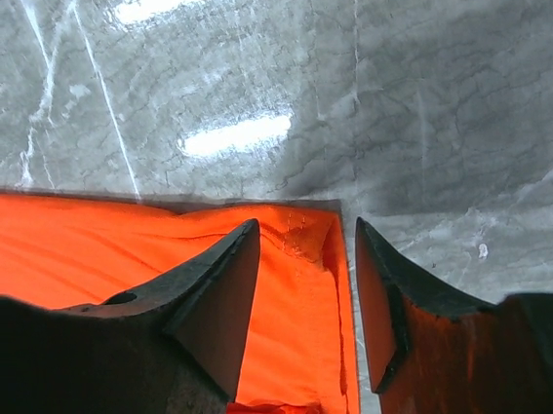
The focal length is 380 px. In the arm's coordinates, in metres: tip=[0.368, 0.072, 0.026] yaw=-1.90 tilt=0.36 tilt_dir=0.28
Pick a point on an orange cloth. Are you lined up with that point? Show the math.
Orange cloth: at (70, 252)
Spot straight below the gripper: (314, 204)
Error right in the image ≈ -0.138 m
Error up in the image ≈ -0.051 m
Image right, in the arm's axes = (cos(yaw), sin(yaw)) = (cos(-1.90), sin(-1.90)) = (-0.323, -0.946)
Image up, in the arm's axes = (-sin(yaw), cos(yaw)) = (0.946, -0.323)
Move = error right × image right + error up × image up = -0.138 × (-0.323, -0.946) + (-0.051) × (0.946, -0.323) = (-0.004, 0.147) m
Goal = tip + move = (0.368, 0.072) + (-0.004, 0.147) = (0.364, 0.219) m
Distance to move = √((-0.004)² + 0.147²) = 0.147 m
Lined up (within 0.02 m)? 0.147 ≥ 0.02, so no
